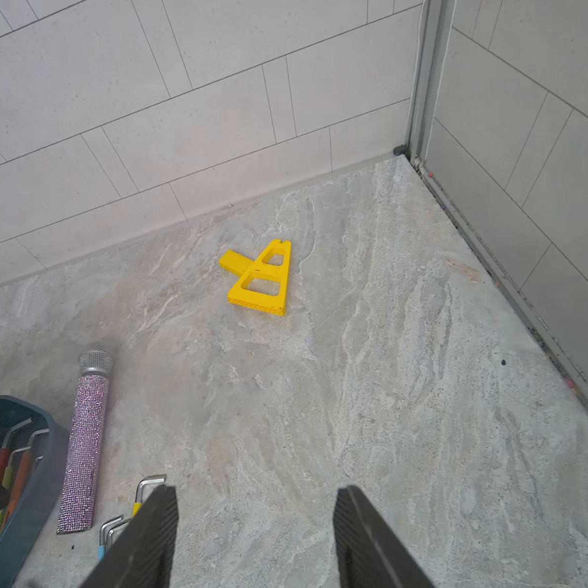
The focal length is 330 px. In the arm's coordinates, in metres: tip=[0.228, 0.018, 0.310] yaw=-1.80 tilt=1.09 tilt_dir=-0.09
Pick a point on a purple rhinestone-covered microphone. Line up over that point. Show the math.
Purple rhinestone-covered microphone: pixel (74, 519)
Spot straight below the gripper: (333, 539)
Offset right in the image ≈ -0.302 m
Offset up in the image ≈ 0.017 m
Image right, in the arm's axes = (cos(yaw), sin(yaw)) = (cos(-1.80), sin(-1.80)) = (-0.227, -0.974)
Image up, in the arm's axes = (-sin(yaw), cos(yaw)) = (0.974, -0.227)
Move = offset right × image right + offset up × image up = -0.302 × (-0.227, -0.974) + 0.017 × (0.974, -0.227) = (0.085, 0.290) m
New position = tip + move = (0.228, 0.018) + (0.085, 0.290) = (0.313, 0.308) m
Distance to move = √(0.085² + 0.290²) = 0.302 m
Already lined up (within 0.02 m)? 0.302 ≥ 0.02, so no
